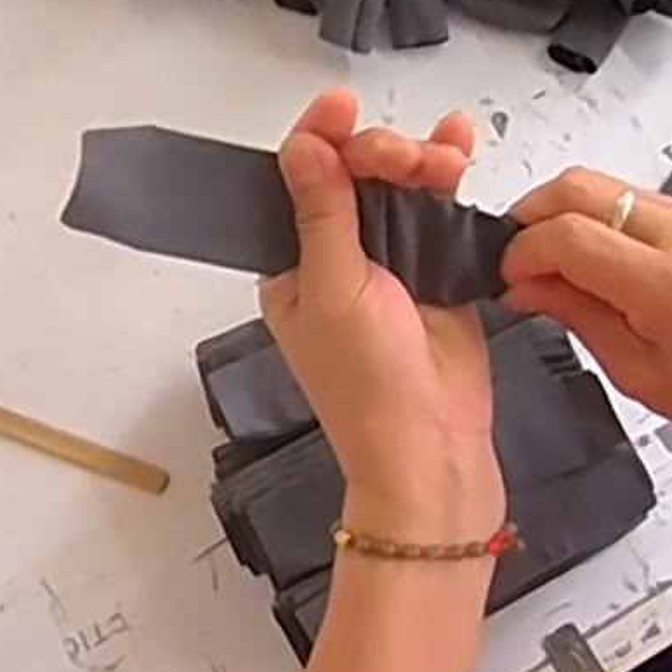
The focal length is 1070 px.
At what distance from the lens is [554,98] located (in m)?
0.69

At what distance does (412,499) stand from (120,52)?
45.9 cm

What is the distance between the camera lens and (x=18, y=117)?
2.348 feet

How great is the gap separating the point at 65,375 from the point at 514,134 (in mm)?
314

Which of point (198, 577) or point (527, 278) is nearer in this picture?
point (527, 278)

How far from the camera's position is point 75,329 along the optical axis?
662 millimetres

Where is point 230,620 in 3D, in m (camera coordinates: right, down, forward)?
(-0.056, 0.154, 0.580)

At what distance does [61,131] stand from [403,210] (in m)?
0.39

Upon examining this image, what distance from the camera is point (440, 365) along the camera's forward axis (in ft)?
1.24

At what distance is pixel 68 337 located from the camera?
2.167ft

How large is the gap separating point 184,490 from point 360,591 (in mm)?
264

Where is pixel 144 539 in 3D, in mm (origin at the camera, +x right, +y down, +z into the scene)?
(-105, 113, 602)

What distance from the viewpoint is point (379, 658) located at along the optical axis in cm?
35.7

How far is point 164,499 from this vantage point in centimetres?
60.9

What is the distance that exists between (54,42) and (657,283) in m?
0.51

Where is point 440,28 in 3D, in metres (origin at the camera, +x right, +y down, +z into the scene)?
(0.069, -0.200, 0.703)

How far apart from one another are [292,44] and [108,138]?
361 millimetres

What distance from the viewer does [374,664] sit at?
357 mm

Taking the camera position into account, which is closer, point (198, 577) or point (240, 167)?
point (240, 167)

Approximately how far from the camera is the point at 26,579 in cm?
60.5
